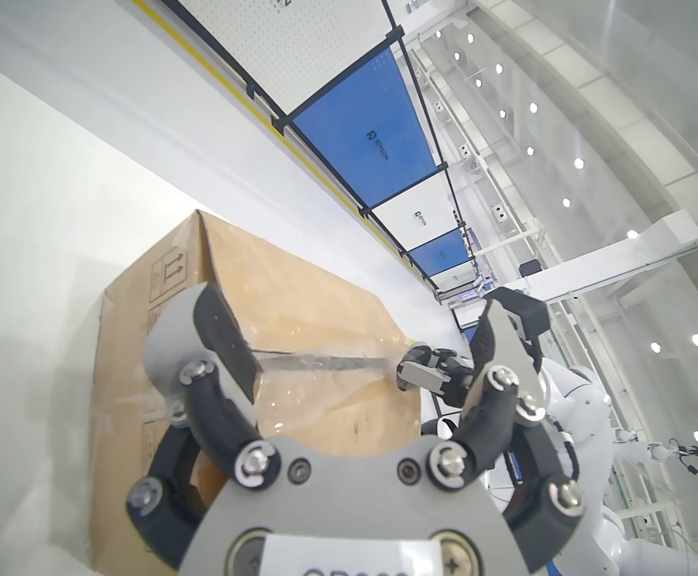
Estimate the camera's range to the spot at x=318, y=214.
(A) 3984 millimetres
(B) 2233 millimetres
B
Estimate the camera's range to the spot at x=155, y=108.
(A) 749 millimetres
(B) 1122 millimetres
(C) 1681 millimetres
B
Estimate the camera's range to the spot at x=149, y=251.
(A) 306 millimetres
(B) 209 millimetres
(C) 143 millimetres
B
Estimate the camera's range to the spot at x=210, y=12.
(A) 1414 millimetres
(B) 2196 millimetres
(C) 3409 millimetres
A
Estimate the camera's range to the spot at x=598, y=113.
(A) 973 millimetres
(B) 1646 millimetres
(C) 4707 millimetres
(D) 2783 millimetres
C
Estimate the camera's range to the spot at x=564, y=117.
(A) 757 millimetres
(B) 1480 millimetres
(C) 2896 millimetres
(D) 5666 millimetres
D
